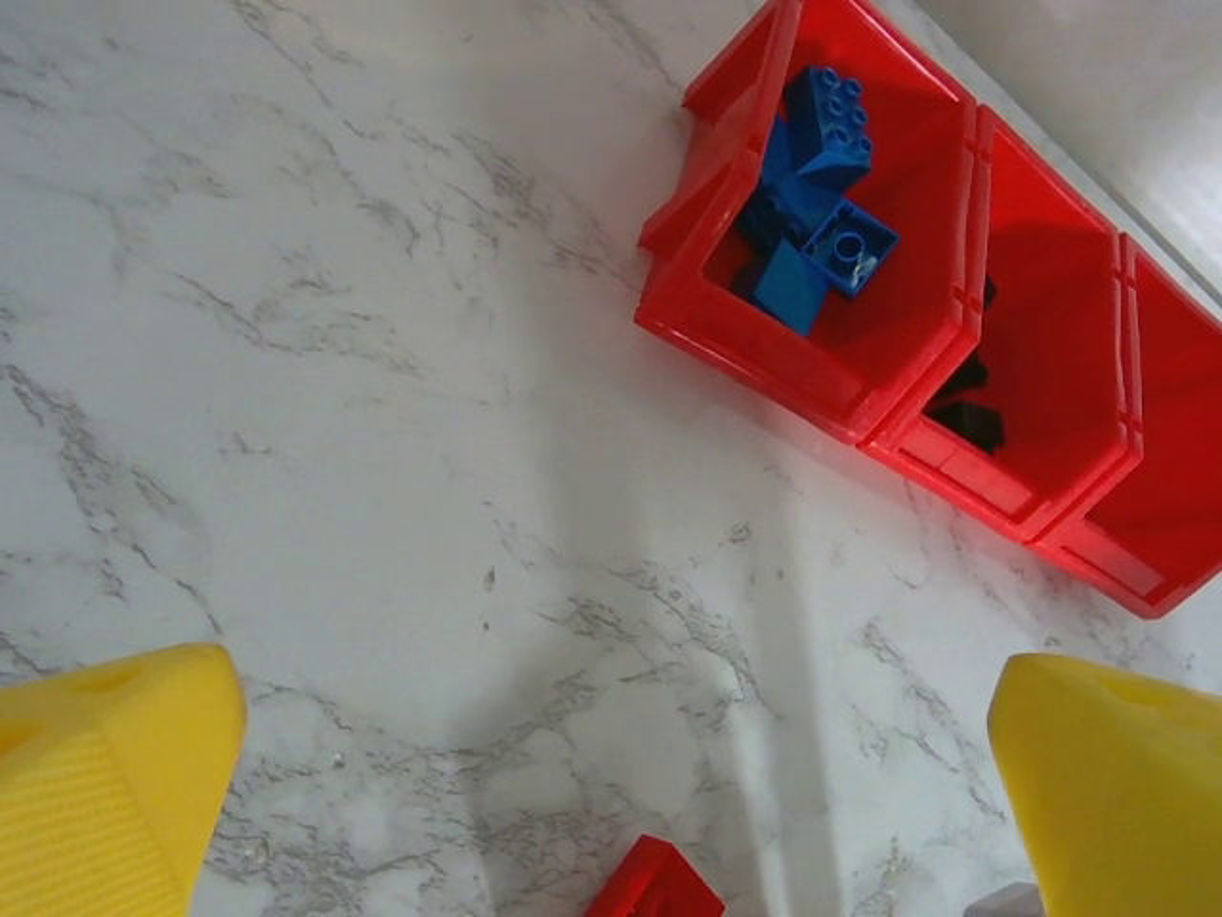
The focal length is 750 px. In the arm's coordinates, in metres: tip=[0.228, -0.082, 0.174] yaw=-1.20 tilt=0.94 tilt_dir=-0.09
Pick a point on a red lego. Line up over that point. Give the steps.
Red lego: pixel (655, 883)
Going straight down, the gripper lands at: (338, 678)
Error right in the image ≈ 0.105 m
Error up in the image ≈ -0.064 m
Image right, in the arm's axes = (cos(yaw), sin(yaw)) = (cos(-1.20), sin(-1.20)) = (0.362, -0.932)
Image up, in the arm's axes = (-sin(yaw), cos(yaw)) = (0.932, 0.362)
Move = error right × image right + error up × image up = 0.105 × (0.362, -0.932) + (-0.064) × (0.932, 0.362) = (-0.022, -0.121) m
Goal = tip + move = (0.228, -0.082) + (-0.022, -0.121) = (0.206, -0.203) m
Distance to move = √((-0.022)² + (-0.121)²) = 0.123 m
Lined up to begin with (within 0.02 m)? 0.123 ≥ 0.02, so no
